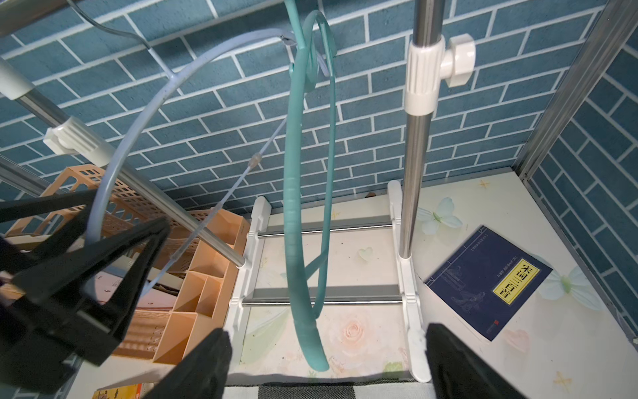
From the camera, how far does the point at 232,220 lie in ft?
1.956

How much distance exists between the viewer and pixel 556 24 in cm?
35.2

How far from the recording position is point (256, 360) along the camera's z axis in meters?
0.460

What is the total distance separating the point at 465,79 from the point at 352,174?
421 mm

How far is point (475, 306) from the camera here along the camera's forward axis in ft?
1.376

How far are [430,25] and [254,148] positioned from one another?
432 mm

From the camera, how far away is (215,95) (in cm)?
41.8

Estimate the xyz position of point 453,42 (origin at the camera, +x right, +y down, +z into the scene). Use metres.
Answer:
(0.097, -0.113, 0.165)

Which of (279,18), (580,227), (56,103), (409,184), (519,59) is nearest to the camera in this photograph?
(409,184)

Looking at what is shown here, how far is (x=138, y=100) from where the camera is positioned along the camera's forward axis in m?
0.421

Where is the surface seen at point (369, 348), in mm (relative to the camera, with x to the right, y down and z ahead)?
(90, 252, 427)

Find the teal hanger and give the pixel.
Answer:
(293, 206)

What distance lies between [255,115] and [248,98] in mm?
36

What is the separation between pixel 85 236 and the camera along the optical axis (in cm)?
15.9

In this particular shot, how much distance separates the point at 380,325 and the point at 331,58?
444 millimetres

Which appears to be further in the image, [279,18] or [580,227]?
[580,227]

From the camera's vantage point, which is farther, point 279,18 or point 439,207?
point 439,207

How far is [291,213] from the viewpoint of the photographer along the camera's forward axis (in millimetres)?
125
